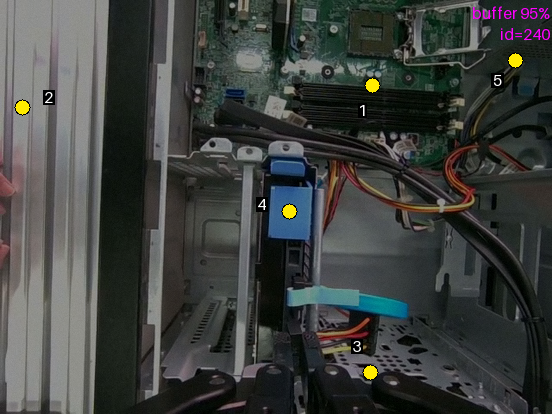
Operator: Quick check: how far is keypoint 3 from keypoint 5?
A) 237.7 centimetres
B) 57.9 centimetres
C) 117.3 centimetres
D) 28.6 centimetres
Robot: D)
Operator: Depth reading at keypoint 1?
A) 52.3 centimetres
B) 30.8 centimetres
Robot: B)
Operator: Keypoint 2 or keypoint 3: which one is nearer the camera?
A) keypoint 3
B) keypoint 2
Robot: A)
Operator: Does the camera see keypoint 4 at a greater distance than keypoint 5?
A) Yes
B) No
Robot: B)
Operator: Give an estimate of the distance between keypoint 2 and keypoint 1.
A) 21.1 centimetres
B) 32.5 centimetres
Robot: B)
